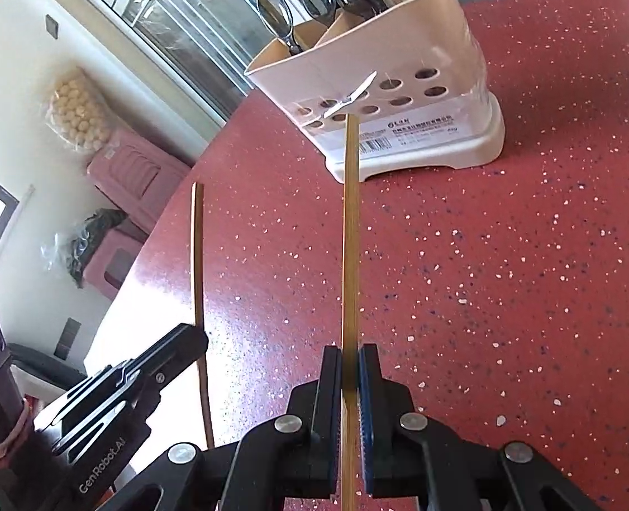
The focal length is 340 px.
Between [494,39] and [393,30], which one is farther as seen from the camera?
[494,39]

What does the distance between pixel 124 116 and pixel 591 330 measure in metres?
1.77

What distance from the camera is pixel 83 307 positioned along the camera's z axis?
1.47 meters

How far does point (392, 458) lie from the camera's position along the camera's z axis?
0.196 feet

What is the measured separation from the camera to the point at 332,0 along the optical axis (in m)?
0.20

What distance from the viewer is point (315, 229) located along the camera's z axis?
0.28 metres

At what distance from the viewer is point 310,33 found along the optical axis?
231 mm

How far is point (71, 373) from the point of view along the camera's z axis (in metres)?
1.48

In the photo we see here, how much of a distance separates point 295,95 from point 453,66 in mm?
108

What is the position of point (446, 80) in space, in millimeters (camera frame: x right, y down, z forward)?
(74, -104, 172)

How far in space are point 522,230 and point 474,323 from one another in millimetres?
63

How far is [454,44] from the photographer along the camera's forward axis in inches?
6.04

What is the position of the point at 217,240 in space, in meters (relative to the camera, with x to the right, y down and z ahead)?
(-0.111, -0.018, 0.383)

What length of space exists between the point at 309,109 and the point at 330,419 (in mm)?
212

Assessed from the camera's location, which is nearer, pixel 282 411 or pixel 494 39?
pixel 282 411

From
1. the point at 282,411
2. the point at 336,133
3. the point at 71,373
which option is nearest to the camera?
the point at 282,411

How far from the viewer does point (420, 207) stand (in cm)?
23.0

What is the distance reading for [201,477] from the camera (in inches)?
2.19

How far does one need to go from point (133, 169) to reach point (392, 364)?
1.49 meters

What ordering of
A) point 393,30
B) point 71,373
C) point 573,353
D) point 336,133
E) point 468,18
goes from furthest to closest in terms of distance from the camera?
1. point 71,373
2. point 468,18
3. point 336,133
4. point 393,30
5. point 573,353

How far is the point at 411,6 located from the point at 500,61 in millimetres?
198

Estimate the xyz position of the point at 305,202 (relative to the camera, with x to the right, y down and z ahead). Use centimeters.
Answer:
(-0.9, -4.9, 31.6)

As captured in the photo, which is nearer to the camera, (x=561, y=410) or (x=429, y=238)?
(x=561, y=410)
